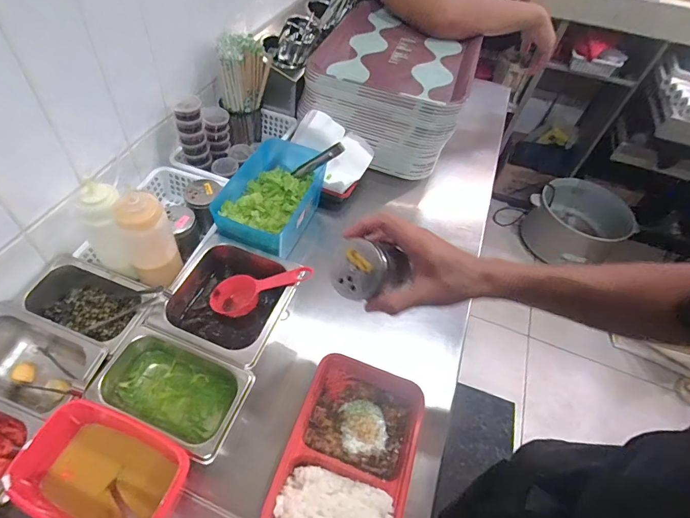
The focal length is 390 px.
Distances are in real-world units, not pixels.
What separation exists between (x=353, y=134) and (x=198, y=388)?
1.738 ft

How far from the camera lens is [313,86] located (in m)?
0.73

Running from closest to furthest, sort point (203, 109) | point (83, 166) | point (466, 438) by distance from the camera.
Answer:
point (83, 166) → point (203, 109) → point (466, 438)

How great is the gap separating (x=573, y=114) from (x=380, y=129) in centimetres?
157.9

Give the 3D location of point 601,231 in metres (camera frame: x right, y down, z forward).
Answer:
(1.166, -0.130, 1.878)

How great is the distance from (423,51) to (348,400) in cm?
74.7

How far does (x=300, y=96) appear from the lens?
0.78 m

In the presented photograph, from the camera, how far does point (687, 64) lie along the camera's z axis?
55.47 inches

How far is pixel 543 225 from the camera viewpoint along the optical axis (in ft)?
5.78

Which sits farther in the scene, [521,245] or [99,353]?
[521,245]

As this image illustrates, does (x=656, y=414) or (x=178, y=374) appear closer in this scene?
(x=178, y=374)

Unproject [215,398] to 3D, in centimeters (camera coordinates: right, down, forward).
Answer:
(-16.4, 17.5, 49.3)

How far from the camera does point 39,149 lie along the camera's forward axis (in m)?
0.47

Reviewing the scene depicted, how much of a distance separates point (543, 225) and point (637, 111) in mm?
527

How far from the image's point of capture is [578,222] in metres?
1.87

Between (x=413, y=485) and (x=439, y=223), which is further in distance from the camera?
(x=439, y=223)

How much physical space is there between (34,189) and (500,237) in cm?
181.6

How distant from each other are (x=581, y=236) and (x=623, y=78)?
61.8 cm

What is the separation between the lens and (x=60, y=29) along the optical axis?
1.441 feet

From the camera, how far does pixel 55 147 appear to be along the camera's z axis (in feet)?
1.60

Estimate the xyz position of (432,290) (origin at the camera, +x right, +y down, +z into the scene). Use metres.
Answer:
(0.086, 0.031, 0.403)

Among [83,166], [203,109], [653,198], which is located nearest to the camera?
[83,166]

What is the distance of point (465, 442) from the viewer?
1.28m
